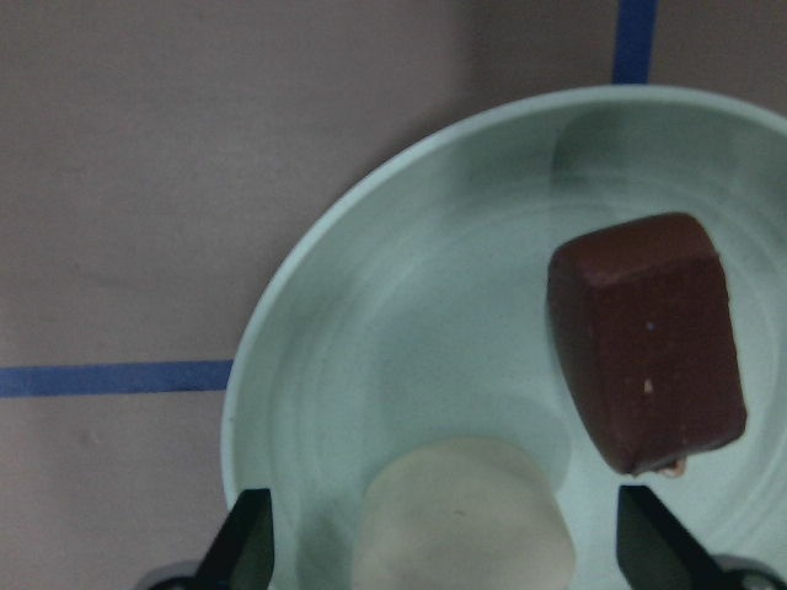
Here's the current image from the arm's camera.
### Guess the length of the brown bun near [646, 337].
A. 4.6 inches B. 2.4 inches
B.

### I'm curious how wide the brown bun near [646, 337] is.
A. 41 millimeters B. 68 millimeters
A.

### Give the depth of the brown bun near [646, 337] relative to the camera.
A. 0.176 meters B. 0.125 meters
B.

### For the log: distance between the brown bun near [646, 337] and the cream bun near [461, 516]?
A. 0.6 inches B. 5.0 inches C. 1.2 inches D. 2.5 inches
D.

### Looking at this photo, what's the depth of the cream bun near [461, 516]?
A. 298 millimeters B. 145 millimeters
B.

